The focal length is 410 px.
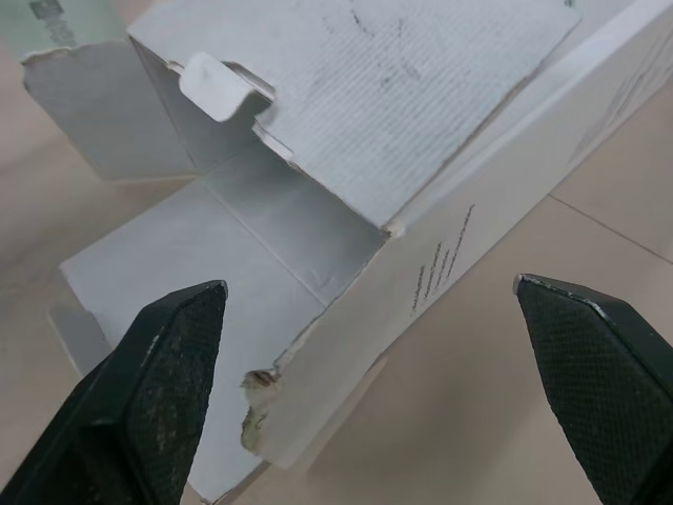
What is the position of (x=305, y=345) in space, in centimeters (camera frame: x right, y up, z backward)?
(-0.8, -2.1, -9.5)

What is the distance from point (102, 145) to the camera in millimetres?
218

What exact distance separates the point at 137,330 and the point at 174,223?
0.162 m

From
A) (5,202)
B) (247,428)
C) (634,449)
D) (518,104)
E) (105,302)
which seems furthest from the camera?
(5,202)

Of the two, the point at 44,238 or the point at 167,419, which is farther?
the point at 44,238

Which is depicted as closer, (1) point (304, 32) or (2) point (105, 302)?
(1) point (304, 32)

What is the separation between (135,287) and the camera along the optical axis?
0.199 metres

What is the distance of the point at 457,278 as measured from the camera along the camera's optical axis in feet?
0.583

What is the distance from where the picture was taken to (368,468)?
14.4 centimetres

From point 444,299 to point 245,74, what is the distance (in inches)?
4.58

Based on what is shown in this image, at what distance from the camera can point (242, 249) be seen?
204 mm

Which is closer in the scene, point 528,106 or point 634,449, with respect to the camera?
point 634,449

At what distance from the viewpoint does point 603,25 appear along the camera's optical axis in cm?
13.9

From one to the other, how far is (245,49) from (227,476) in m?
0.151

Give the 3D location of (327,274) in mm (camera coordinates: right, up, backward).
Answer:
(-5, -10, -191)

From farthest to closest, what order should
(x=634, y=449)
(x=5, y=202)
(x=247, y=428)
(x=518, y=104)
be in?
(x=5, y=202)
(x=518, y=104)
(x=247, y=428)
(x=634, y=449)

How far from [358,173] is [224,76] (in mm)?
59

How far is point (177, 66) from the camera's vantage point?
15.0 cm

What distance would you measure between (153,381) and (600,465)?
7.5cm

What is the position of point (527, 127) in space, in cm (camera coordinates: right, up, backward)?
(5.5, 3.6, -11.9)

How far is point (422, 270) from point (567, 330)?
0.058 meters

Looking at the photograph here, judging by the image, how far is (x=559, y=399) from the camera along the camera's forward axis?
8.1cm

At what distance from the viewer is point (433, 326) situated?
169 millimetres
